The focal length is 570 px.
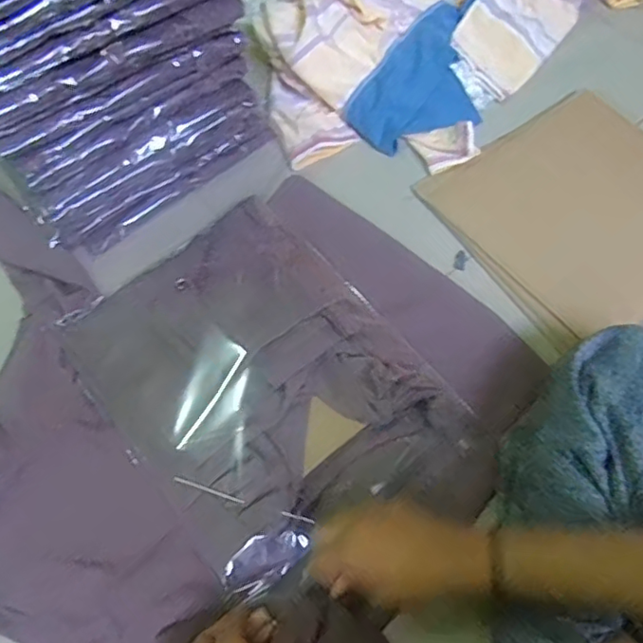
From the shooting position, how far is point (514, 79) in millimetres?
720

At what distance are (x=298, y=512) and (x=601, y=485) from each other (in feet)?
0.789

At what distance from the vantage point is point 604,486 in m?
0.418

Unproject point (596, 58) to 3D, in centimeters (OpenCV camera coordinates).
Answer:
(37.1, -35.5, 76.6)

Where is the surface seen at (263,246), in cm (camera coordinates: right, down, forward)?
(-6.1, -7.9, 59.3)

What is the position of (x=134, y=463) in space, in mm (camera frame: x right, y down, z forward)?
(-169, 128, 511)

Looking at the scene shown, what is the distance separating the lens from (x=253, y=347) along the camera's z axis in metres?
0.549

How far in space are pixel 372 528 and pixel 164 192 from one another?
44.0cm

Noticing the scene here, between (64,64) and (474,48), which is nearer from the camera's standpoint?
(64,64)

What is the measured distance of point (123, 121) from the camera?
557mm

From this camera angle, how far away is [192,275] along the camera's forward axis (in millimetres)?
576

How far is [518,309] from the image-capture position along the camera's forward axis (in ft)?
1.936

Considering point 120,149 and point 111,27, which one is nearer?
point 111,27

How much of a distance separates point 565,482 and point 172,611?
333mm

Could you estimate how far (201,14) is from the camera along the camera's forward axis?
52.6 centimetres

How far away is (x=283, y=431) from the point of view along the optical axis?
51.7cm

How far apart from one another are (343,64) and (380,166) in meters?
0.128

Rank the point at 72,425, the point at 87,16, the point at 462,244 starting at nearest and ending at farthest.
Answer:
the point at 87,16, the point at 72,425, the point at 462,244

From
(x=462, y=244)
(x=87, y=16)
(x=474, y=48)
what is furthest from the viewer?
(x=474, y=48)

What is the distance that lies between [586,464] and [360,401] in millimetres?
194

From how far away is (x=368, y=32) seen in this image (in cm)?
69.1

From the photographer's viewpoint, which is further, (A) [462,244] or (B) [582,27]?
(B) [582,27]

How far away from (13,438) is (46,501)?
0.071 m
